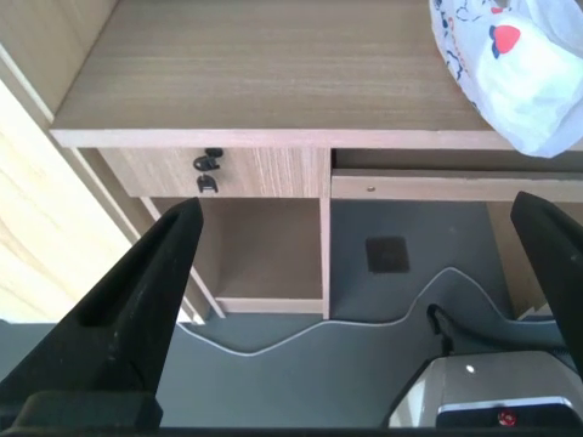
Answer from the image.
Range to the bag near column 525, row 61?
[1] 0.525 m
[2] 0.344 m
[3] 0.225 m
2
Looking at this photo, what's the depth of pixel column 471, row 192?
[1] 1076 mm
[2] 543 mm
2
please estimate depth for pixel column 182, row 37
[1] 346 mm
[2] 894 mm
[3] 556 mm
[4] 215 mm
3
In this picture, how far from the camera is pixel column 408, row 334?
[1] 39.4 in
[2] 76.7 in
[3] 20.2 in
1
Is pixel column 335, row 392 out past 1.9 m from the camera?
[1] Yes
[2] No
2
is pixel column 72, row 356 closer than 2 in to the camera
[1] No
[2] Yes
1
